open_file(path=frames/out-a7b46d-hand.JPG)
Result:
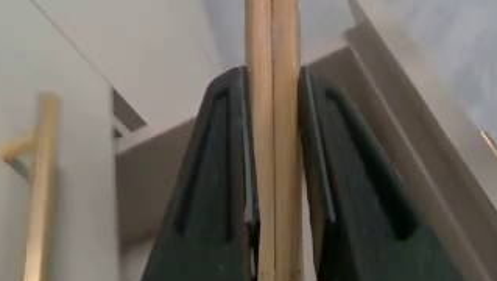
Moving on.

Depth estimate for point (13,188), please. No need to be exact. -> 29 cm.
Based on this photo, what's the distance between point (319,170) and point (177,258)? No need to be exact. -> 3 cm.
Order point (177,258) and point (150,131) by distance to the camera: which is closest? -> Point (177,258).
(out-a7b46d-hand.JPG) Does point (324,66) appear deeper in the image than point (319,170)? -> Yes.
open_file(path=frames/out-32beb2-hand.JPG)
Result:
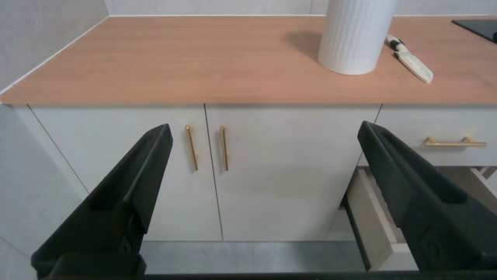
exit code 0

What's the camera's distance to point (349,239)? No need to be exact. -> 106 cm.
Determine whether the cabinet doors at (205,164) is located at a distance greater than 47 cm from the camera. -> Yes.
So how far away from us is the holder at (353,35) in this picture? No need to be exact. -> 55 cm.
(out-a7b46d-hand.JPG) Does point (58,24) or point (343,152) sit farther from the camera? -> Point (58,24).
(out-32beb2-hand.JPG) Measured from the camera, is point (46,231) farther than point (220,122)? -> Yes.
